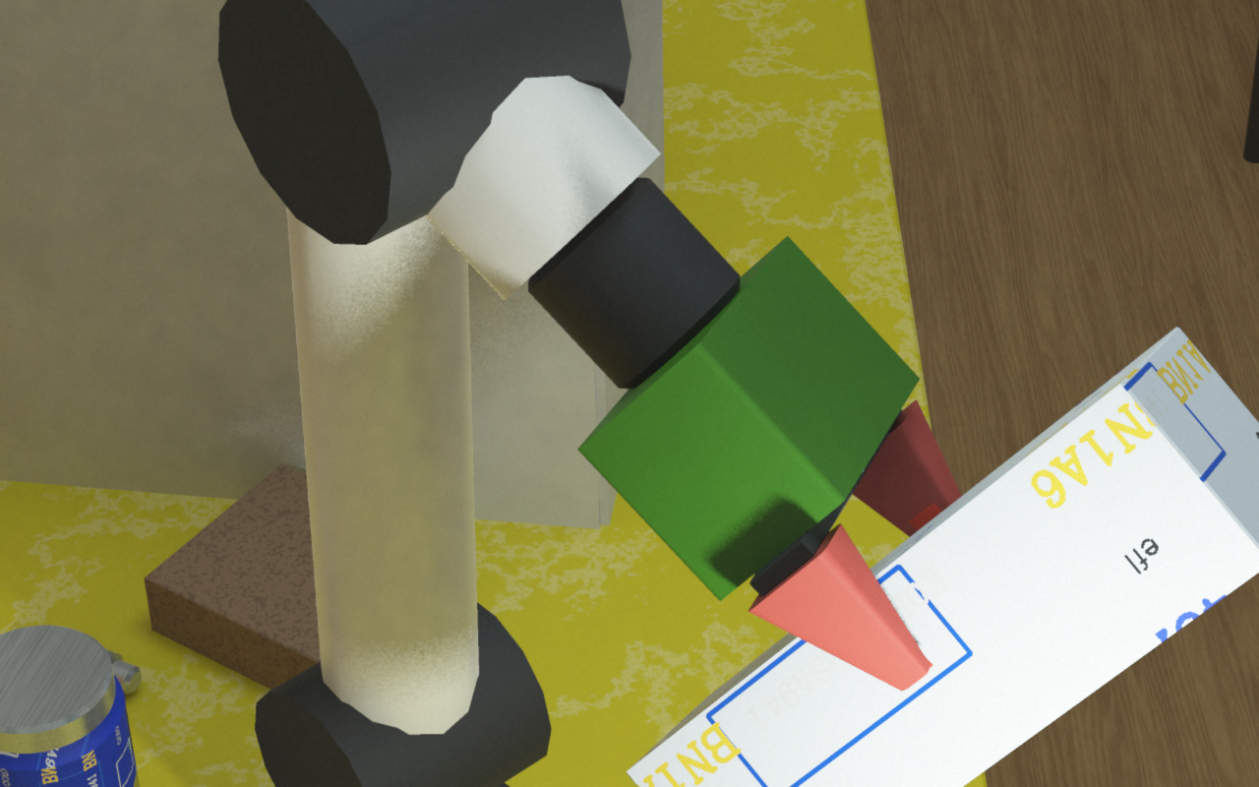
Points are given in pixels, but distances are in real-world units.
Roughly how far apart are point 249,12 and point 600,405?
614mm

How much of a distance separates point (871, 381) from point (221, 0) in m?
0.536

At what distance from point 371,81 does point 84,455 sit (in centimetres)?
73.2

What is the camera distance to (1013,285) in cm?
327.4

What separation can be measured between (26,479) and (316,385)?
491mm

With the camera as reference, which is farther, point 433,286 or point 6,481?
point 6,481

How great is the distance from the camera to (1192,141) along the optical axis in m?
3.493

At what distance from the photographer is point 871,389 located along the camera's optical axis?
91.6 centimetres

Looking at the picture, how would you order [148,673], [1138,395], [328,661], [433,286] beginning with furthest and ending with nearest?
[148,673] → [328,661] → [433,286] → [1138,395]

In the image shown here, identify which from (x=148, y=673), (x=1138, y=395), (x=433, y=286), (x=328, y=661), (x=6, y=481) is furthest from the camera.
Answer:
(x=6, y=481)

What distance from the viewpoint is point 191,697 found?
1.425 m

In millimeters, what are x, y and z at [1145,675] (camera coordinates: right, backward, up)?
(481, -2786, -263)

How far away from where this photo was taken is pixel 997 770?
269.1cm

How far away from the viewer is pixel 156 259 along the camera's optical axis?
145.1 centimetres

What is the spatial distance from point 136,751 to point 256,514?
0.140m

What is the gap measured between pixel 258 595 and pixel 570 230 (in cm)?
59.3

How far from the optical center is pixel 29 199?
4.725 feet

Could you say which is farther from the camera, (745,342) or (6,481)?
(6,481)

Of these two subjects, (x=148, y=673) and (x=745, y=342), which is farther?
(x=148, y=673)

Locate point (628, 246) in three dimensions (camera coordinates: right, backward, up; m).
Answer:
(0.000, -0.884, 0.044)

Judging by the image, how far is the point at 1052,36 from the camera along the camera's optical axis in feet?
12.080

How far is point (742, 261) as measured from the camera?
5.575 ft

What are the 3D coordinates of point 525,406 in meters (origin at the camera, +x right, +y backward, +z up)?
(-0.051, -1.475, -0.007)
